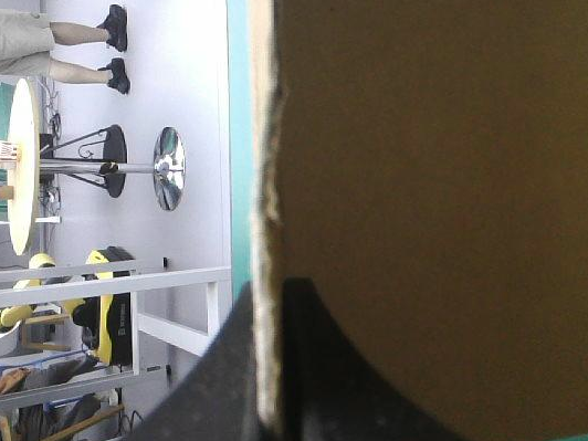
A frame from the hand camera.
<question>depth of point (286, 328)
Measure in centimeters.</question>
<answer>That's 9.8 cm.</answer>
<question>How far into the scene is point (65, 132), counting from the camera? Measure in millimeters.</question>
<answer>Somewhere near 4282 mm.</answer>
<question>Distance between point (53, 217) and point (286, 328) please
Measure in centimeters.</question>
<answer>My estimate is 474.3 cm.</answer>
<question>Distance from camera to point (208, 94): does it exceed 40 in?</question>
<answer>yep</answer>
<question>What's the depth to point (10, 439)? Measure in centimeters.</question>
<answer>Roughly 265.4 cm.</answer>
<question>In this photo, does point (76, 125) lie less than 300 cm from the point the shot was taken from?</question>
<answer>nope</answer>
